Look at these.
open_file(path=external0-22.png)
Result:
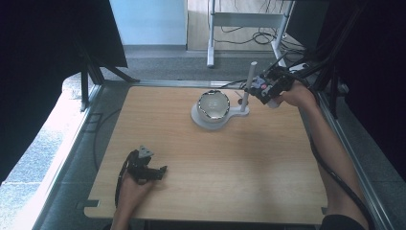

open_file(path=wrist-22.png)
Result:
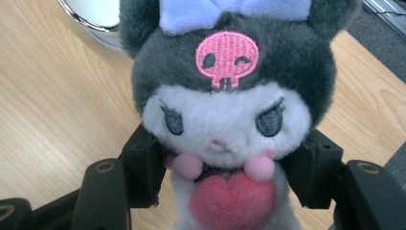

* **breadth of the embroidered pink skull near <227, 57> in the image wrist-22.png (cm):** 1.6
